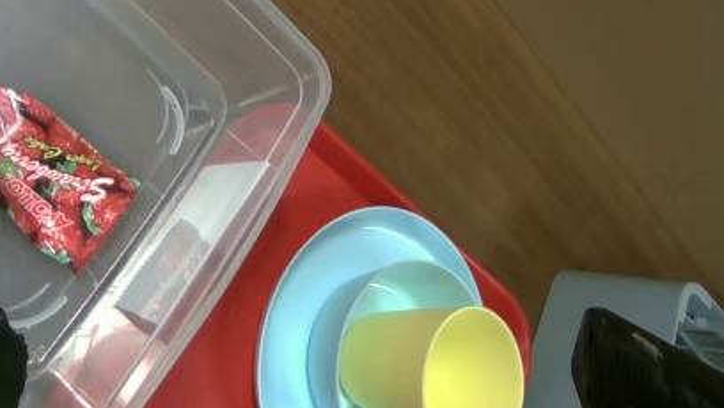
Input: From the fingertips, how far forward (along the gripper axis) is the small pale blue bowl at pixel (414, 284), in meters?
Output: The small pale blue bowl at pixel (414, 284): 0.21 m.
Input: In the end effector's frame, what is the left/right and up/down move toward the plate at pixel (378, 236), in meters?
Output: The alignment correction needed for the plate at pixel (378, 236) in the gripper's frame is 0.05 m to the right and 0.16 m down.
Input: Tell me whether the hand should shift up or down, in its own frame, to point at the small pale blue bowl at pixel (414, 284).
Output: For pointing at the small pale blue bowl at pixel (414, 284), the required vertical shift in gripper coordinates is down.
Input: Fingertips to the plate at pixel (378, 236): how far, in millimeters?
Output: About 297 mm.
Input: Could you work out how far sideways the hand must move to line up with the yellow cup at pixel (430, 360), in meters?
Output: Maybe 0.07 m to the right.
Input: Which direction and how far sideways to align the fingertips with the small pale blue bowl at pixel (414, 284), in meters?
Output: Maybe 0.07 m to the right.
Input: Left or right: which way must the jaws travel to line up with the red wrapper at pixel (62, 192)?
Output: Confirmed: left.
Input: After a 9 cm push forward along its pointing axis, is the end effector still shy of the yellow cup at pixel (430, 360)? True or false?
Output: True
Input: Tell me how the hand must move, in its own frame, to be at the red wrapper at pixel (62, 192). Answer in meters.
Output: In gripper coordinates, the offset from the fingertips to the red wrapper at pixel (62, 192) is 0.11 m to the left, 0.07 m down and 0.16 m forward.
